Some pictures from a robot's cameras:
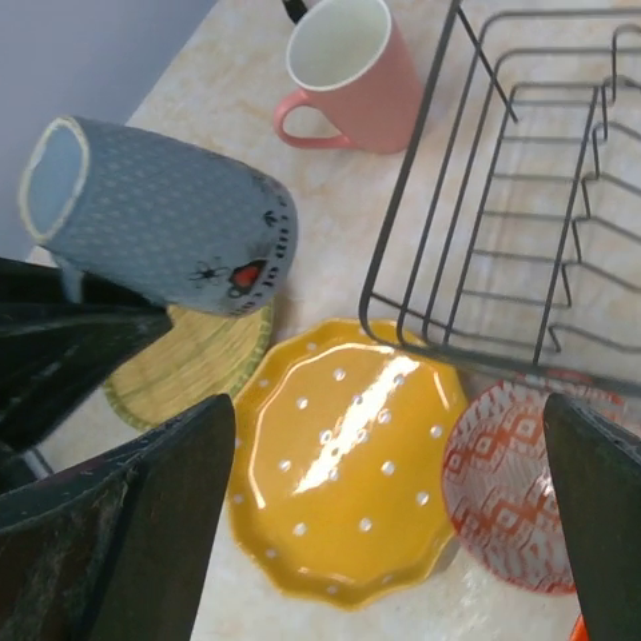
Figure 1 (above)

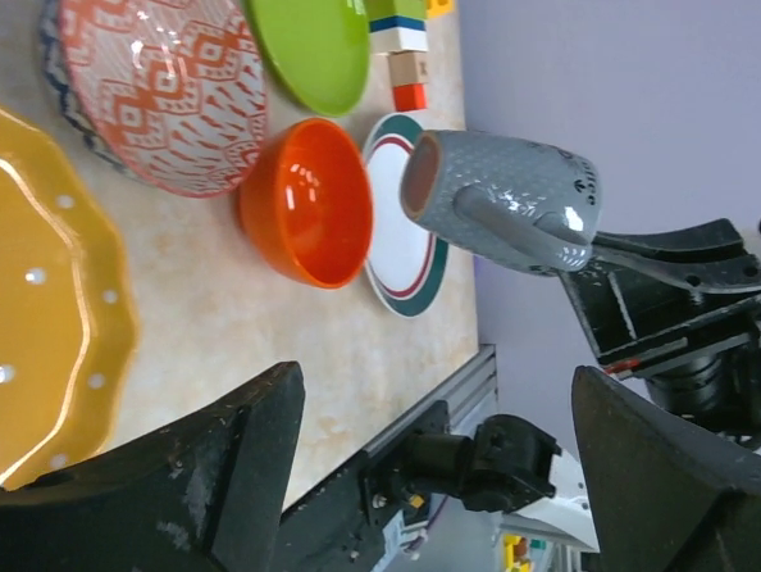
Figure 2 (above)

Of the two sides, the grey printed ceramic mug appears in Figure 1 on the left.
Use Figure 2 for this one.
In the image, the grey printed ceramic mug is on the right.
